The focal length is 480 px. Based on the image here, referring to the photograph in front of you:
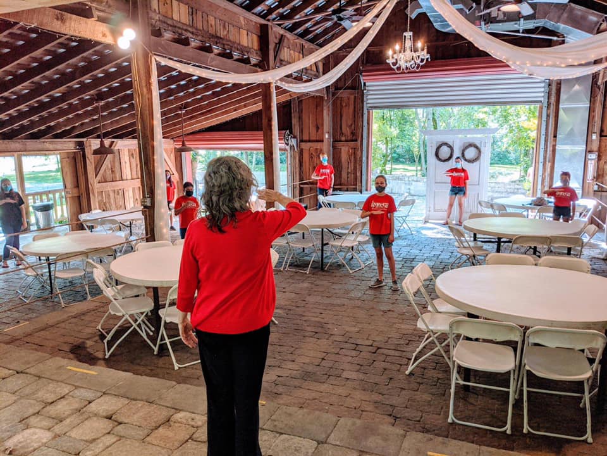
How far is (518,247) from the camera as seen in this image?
874 centimetres

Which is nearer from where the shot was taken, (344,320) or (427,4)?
(344,320)

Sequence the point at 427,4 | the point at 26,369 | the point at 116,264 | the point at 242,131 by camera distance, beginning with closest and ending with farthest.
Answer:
the point at 26,369
the point at 116,264
the point at 427,4
the point at 242,131

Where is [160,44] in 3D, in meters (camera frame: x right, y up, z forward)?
(-1.98, 2.56, 6.64)

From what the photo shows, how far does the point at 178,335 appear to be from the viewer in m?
4.71

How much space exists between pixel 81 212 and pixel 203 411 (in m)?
10.5

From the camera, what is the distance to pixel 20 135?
33.0 feet

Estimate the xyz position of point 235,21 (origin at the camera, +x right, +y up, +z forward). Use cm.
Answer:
(-117, 354, 820)

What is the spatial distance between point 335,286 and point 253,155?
481 inches

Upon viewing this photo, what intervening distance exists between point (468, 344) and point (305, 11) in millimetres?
8104

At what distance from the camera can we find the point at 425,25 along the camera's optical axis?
11766 mm

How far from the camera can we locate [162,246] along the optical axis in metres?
5.52

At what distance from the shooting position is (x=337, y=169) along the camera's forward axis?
13.3 metres

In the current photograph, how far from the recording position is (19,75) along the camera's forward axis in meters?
7.61

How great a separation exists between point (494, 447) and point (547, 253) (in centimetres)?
500

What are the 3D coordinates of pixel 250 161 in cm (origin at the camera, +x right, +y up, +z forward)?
(-205, 259, 1853)

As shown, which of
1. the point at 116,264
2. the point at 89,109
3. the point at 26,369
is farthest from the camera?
the point at 89,109

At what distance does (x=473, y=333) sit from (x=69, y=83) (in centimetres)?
767

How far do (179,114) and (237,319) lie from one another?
1093 centimetres

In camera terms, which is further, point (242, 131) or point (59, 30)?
point (242, 131)

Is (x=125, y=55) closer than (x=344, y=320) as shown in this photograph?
No

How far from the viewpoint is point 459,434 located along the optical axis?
3086mm

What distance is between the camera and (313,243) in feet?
24.4
